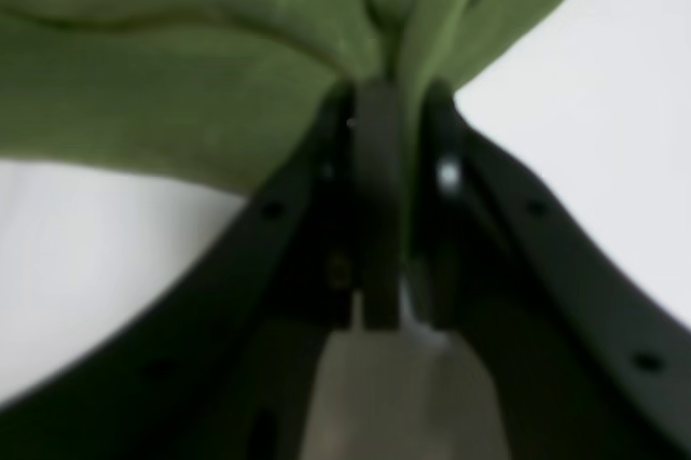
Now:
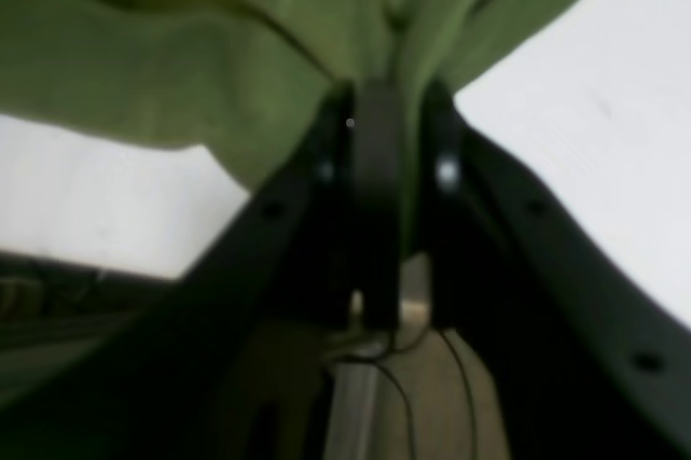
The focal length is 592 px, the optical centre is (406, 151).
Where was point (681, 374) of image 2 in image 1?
on the gripper
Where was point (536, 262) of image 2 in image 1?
on the gripper
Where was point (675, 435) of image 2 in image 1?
on the gripper
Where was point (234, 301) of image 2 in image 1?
on the gripper
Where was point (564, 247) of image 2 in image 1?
on the gripper
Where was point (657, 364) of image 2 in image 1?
on the gripper
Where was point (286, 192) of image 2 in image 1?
on the gripper
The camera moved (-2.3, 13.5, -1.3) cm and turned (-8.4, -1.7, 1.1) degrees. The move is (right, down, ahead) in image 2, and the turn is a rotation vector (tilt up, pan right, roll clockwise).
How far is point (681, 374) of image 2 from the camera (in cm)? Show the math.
Match in image 1: it moves with the camera, so can't triangulate
Estimated depth ≈ 5.5 cm
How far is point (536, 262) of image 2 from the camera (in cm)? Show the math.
Match in image 1: it moves with the camera, so can't triangulate
Estimated depth ≈ 7.0 cm
